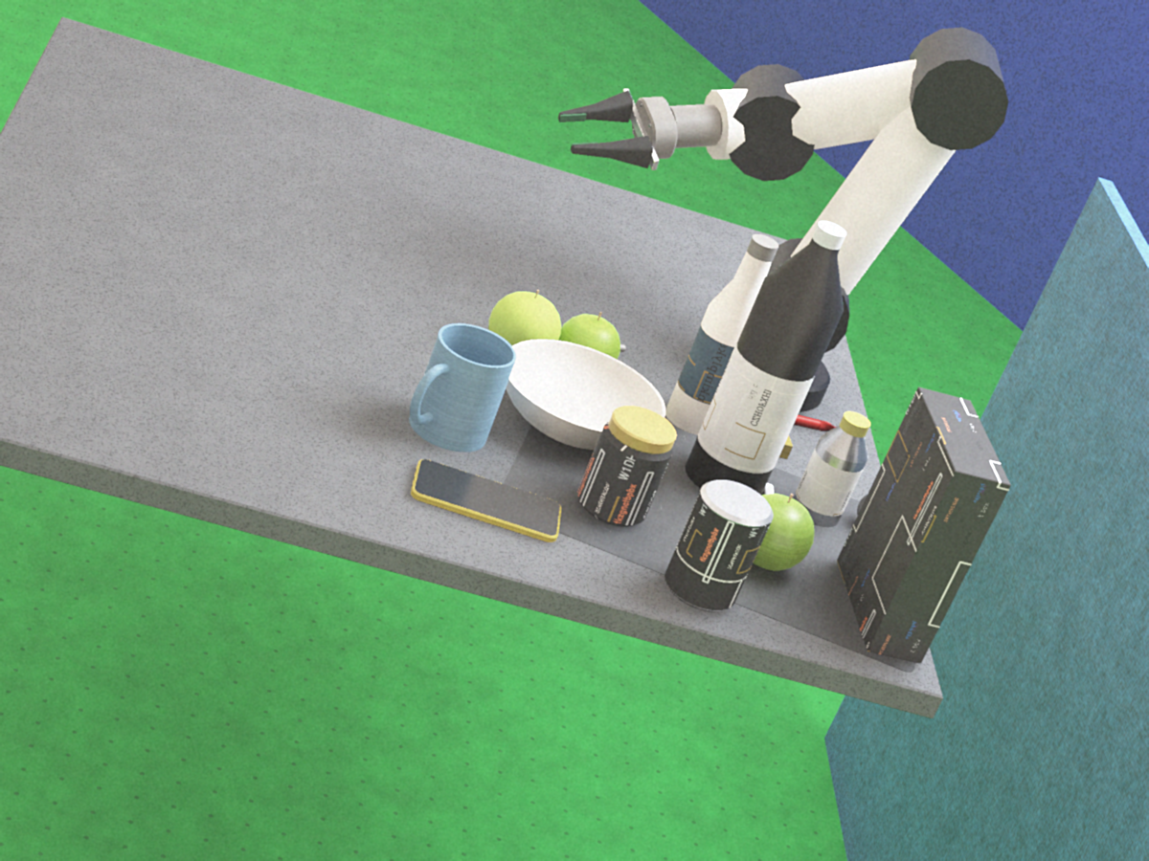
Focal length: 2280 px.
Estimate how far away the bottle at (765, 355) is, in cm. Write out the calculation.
Physical size ≈ 8.8 cm
Opposite edges: (736, 343), (814, 376)
Apparent size = √((814 - 736)² + (376 - 343)²) = 85 px
Distance from the camera = focal length · physical size / apparent size = 2280 · 8.8 / 85 = 236.0 cm
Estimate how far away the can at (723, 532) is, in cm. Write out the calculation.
Physical size ≈ 12.6 cm
Opposite edges: (691, 606), (744, 486)
Apparent size = √((744 - 691)² + (606 - 486)²) = 131 px
Distance from the camera = focal length · physical size / apparent size = 2280 · 12.6 / 131 = 219.3 cm
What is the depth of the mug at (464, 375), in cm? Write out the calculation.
Physical size ≈ 13.1 cm
Opposite edges: (439, 445), (482, 328)
Apparent size = √((482 - 439)² + (445 - 328)²) = 125 px
Distance from the camera = focal length · physical size / apparent size = 2280 · 13.1 / 125 = 238.9 cm
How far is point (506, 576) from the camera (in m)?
2.137
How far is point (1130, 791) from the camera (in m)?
2.477
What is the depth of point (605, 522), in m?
2.280
